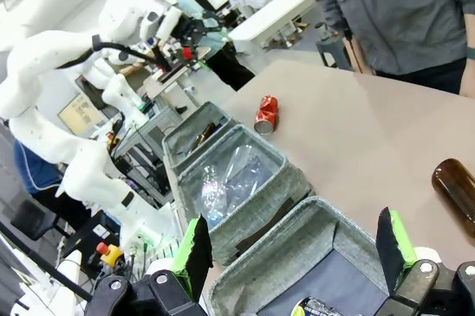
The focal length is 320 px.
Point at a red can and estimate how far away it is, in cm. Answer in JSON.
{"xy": [266, 113], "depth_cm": 81.3}
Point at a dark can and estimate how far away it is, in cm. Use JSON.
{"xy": [321, 314], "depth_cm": 31.9}
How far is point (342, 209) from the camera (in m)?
0.476
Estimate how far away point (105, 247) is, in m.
1.080
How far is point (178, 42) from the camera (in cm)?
72.2
